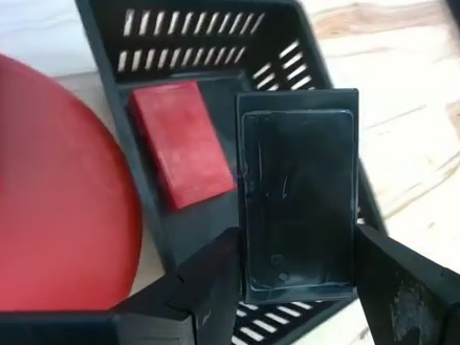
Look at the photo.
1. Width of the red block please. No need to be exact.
34 millimetres
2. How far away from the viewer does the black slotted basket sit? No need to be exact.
187 millimetres
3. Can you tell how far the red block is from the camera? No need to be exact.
166 millimetres
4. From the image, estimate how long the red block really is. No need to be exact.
60 millimetres
